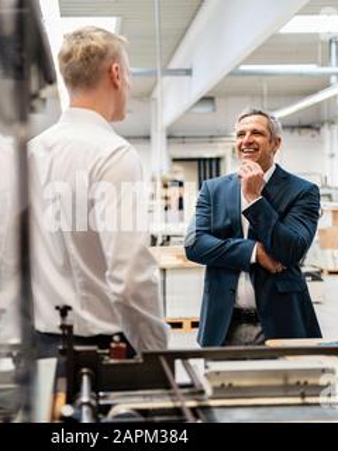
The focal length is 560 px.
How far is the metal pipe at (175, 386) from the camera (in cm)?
94.8
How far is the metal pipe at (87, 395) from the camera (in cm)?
88.0
